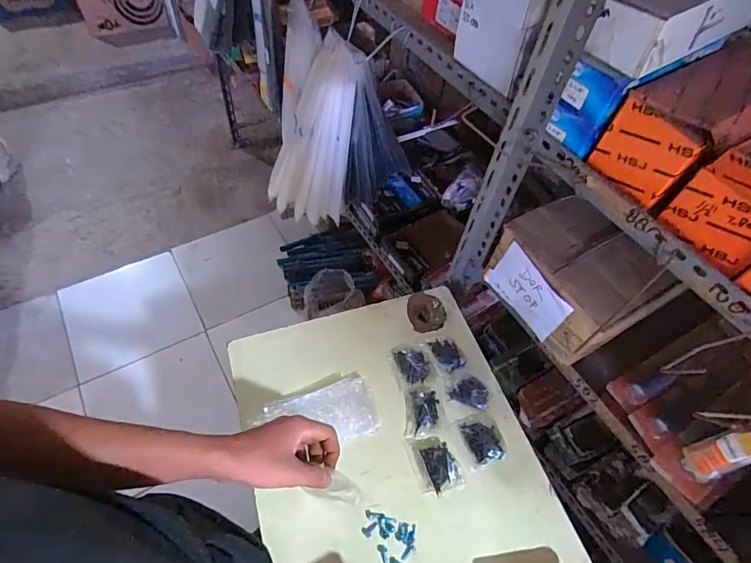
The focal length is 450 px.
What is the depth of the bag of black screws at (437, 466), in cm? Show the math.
Endpoints: (414, 439), (438, 496)
Real span ≈ 8.8 cm
Span in pixels = √((438 − 414)² + (496 − 439)²) = 62 px
Depth = focal length × real span / span in pixels = 450 × 8.8 / 62 = 63.9 cm
